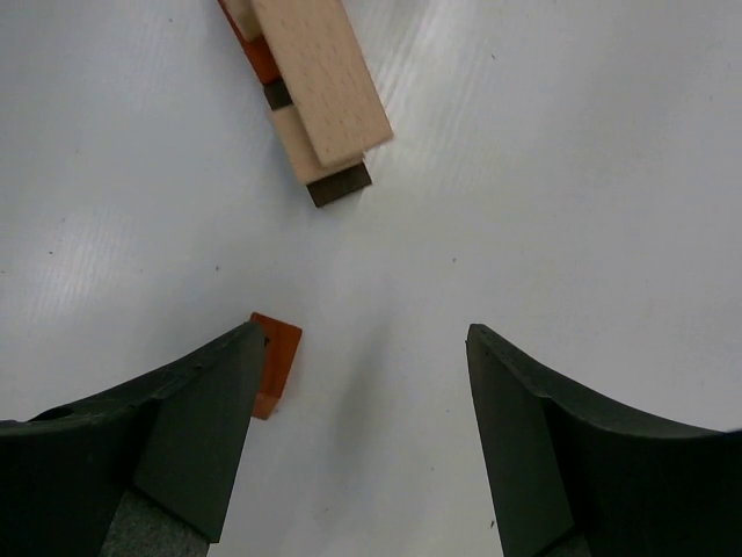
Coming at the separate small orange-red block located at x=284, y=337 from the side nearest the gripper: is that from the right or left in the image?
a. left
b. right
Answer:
b. right
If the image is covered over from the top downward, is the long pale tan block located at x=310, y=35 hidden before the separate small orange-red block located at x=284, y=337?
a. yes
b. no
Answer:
a. yes
